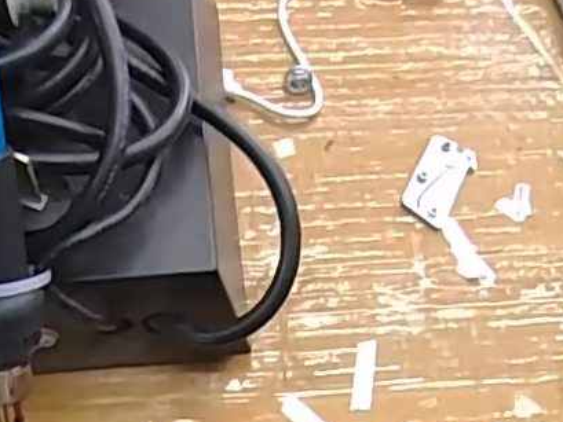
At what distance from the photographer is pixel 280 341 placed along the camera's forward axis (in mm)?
262

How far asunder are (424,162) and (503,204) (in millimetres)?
32

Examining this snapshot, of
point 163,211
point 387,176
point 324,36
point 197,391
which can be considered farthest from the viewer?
point 324,36

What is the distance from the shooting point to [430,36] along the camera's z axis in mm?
327

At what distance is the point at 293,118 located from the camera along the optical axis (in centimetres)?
30.2

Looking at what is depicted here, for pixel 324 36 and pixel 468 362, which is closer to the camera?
pixel 468 362

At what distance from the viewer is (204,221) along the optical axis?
223 millimetres

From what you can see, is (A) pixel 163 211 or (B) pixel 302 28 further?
(B) pixel 302 28

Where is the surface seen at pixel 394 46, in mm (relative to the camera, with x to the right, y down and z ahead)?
(45, -66, 323)

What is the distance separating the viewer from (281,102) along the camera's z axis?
12.03 inches

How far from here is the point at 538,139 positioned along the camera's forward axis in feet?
0.999

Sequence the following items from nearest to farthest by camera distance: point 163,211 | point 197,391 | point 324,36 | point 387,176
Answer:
point 163,211 → point 197,391 → point 387,176 → point 324,36

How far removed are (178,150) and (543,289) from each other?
0.135 metres

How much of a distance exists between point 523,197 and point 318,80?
0.088m

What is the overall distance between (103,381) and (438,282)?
0.379 feet

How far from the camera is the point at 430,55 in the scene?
0.321 m

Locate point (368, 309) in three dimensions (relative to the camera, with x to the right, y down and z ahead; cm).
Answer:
(2.9, 3.3, 26.7)

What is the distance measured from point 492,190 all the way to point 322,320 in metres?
0.081

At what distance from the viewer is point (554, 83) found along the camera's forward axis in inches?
12.57

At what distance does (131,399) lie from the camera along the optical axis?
24.9 cm

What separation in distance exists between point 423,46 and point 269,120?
0.240ft

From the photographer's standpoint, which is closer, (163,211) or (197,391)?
(163,211)

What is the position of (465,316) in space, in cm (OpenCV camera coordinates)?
(6.2, 3.5, 26.8)
